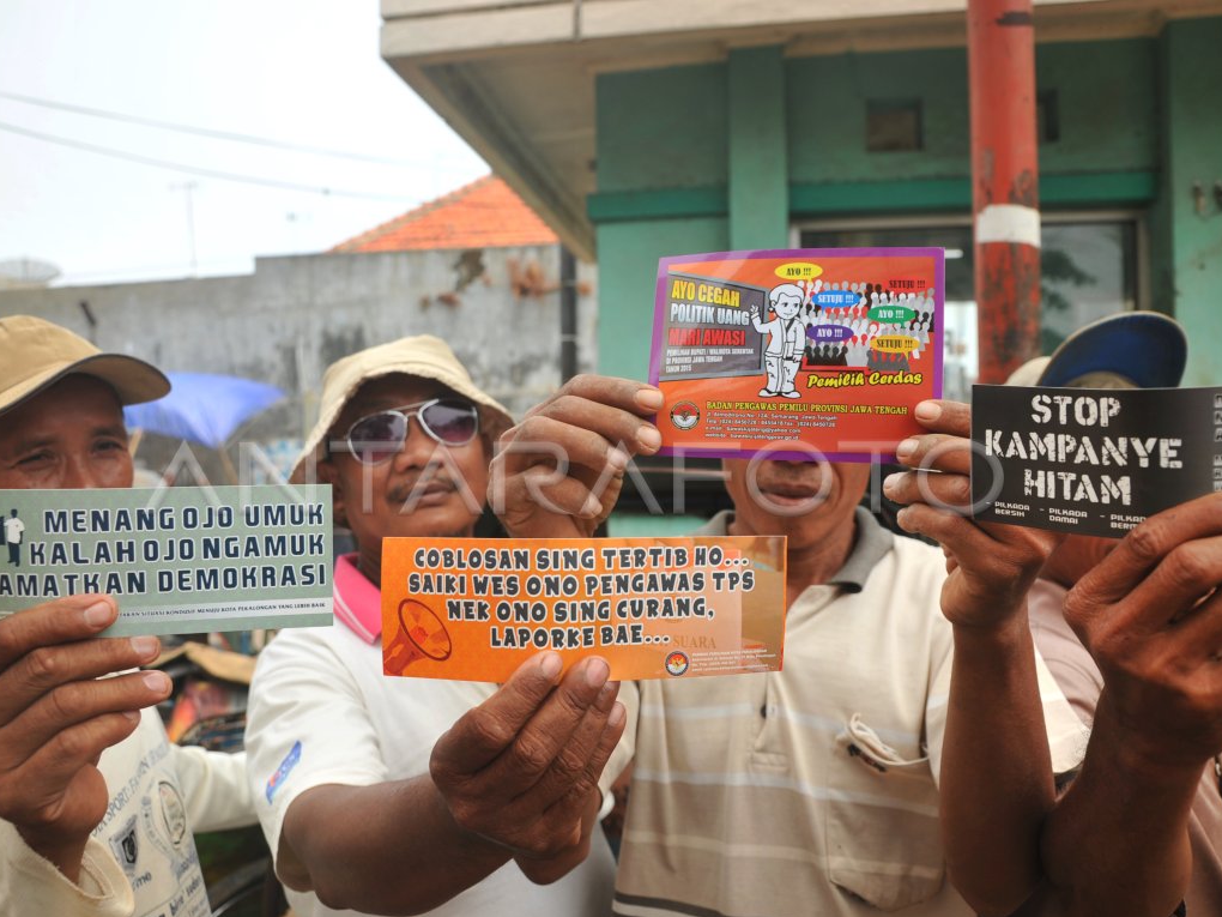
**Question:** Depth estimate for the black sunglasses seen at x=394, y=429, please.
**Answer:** 101.3 centimeters or so.

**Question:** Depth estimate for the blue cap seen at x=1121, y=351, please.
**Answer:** 102.8 centimeters or so.

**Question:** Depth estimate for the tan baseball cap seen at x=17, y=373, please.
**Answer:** 86.7 centimeters or so.

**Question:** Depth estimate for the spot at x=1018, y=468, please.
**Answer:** 67.4 centimeters or so.

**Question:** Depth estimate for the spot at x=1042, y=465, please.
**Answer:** 66.4 centimeters or so.

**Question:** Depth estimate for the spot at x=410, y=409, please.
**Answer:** 102.3 centimeters or so.

